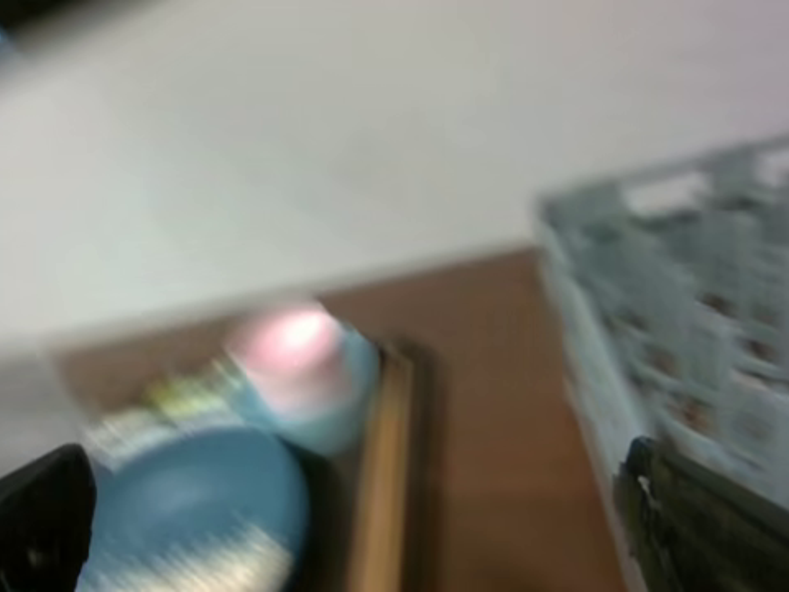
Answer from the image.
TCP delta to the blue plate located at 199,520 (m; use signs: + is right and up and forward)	-0.104, -0.226, 0.199
